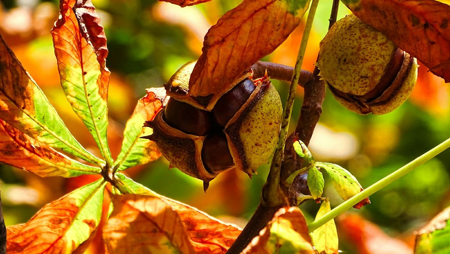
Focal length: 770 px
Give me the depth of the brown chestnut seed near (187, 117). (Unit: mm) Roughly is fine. 309 millimeters
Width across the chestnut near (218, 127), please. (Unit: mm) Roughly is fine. 56 millimeters
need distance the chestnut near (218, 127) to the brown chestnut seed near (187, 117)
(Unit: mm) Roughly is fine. 14 millimeters
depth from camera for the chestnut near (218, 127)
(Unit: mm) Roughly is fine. 313 millimeters
